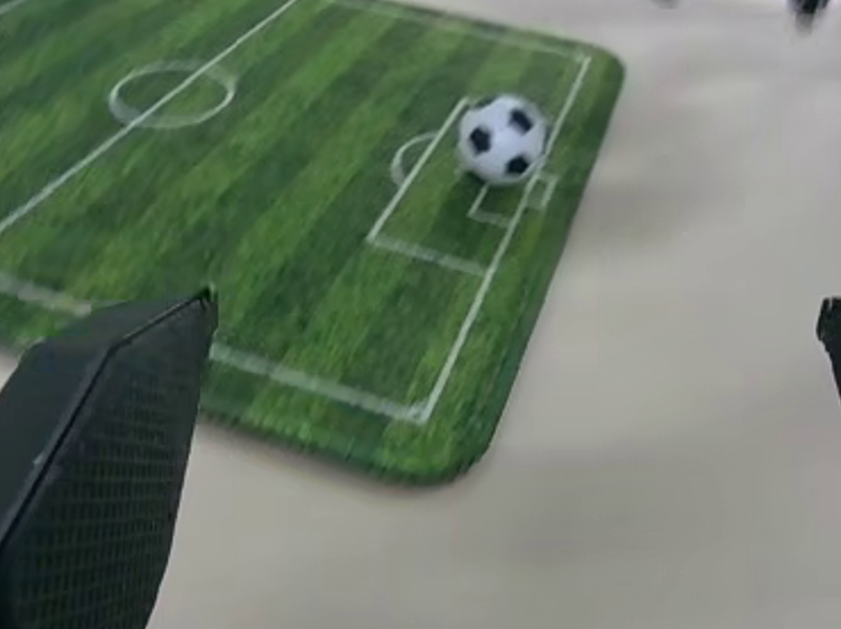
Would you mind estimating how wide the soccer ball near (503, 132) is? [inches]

Maybe 0.9 in.

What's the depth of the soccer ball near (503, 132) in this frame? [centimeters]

21.7 cm.

